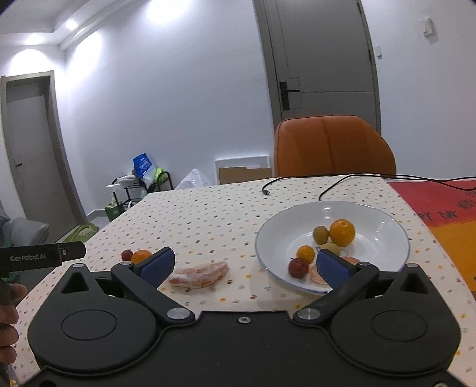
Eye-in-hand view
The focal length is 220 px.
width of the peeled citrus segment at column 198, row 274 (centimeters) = 3
